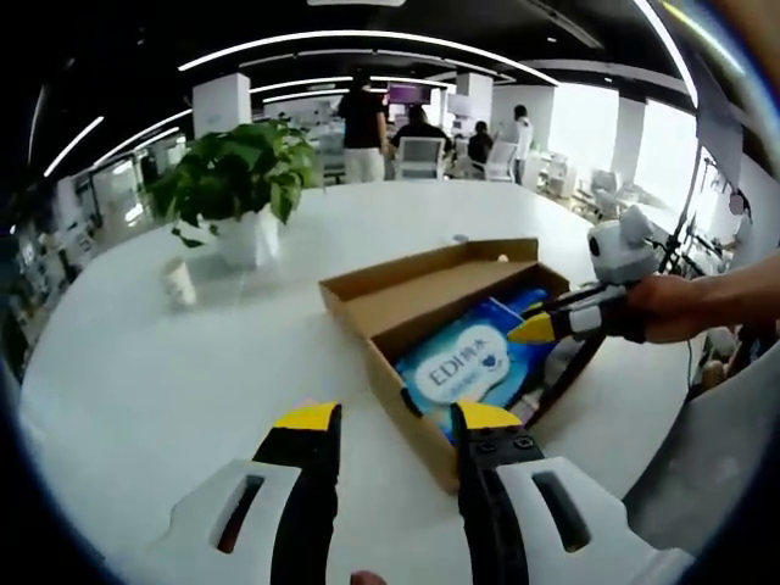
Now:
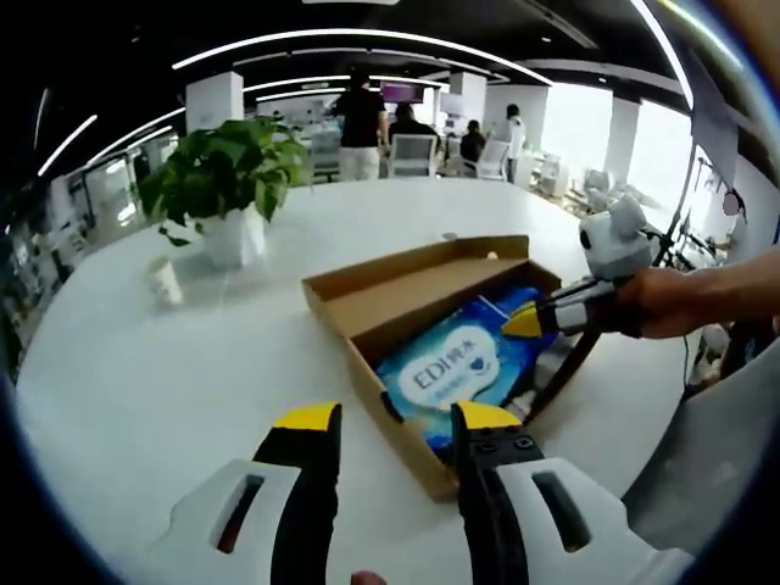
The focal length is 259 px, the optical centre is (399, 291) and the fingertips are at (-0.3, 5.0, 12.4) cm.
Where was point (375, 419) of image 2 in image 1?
[392, 416]
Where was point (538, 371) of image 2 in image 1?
[547, 368]
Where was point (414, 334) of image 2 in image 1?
[429, 333]
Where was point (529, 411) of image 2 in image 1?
[538, 407]
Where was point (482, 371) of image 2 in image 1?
[494, 368]
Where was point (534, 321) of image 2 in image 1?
[547, 325]
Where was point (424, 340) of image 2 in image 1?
[438, 339]
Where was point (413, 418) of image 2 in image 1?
[431, 413]
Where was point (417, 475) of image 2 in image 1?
[431, 469]
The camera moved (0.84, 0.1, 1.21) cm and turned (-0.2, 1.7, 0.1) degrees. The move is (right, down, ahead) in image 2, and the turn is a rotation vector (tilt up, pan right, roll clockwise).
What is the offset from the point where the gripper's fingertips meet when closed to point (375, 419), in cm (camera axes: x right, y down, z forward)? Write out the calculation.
Same point in image 1: (392, 416)
Lens distortion: small
Corrected for the turn = (392, 416) rotated by (0.2, -1.7, -0.1) degrees = (385, 415)
Parallax in x = 385 - 375 = 10 px
Pixels from centre = 385 - 399 = -14 px
Depth = (focal length × move right - pixels from centre × move ahead) / parallax = (259 × 0.84 - (-14) × 1.21) / 10 = (217.56 - (-16.94)) / 10 = 234.5 / 10 = 23.4 cm
Right of the camera ≈ -2.3 cm
Down from the camera ≈ 12.7 cm
Offset = (right, down, depth) - fingertips = (-2.3, 12.7, 23.4) - (-0.3, 5.0, 12.4) = (-2.0, 7.7, 11.0) cm
Between the fingers? no
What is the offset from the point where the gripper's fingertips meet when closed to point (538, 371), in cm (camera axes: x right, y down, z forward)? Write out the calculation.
Same point in image 1: (547, 368)
Lens distortion: too large to triangulate
Depth ≈ 23.8 cm
Right of the camera ≈ 14.8 cm
Down from the camera ≈ 8.5 cm
Offset = (right, down, depth) - fingertips = (14.8, 8.5, 23.8) - (-0.3, 5.0, 12.4) = (15.1, 3.5, 11.4) cm
Between the fingers? no
